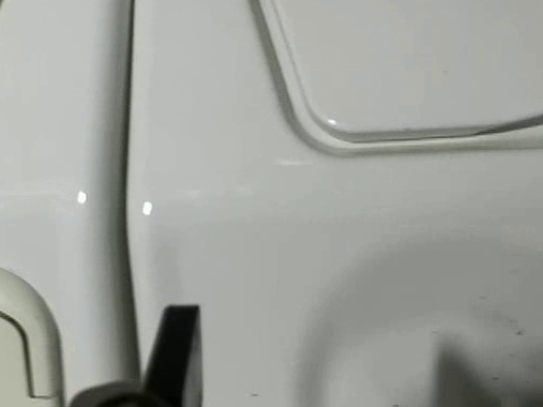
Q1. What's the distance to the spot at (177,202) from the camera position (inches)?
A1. 14.8 in

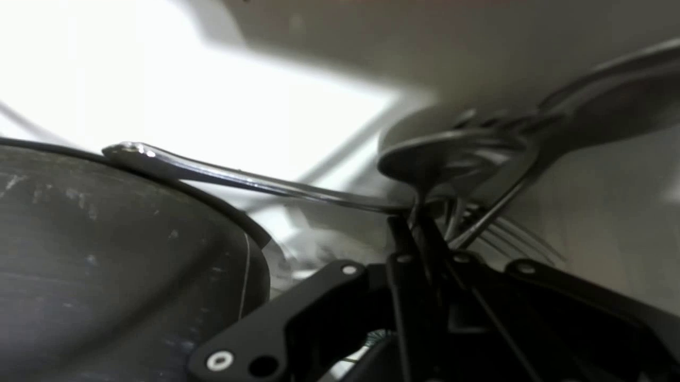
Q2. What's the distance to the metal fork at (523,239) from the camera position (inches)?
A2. 7.3 in

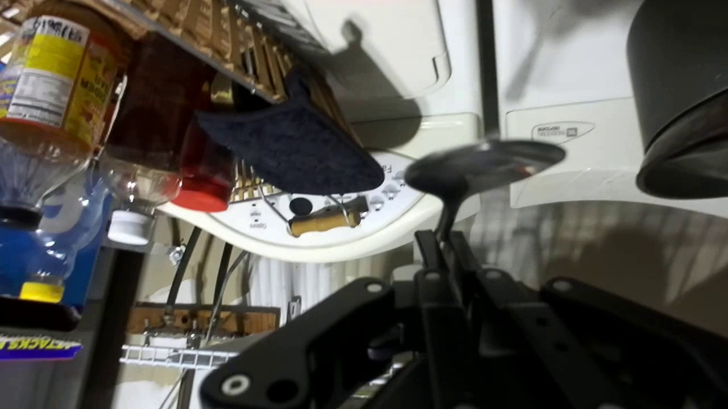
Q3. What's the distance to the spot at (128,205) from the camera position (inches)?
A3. 13.4 in

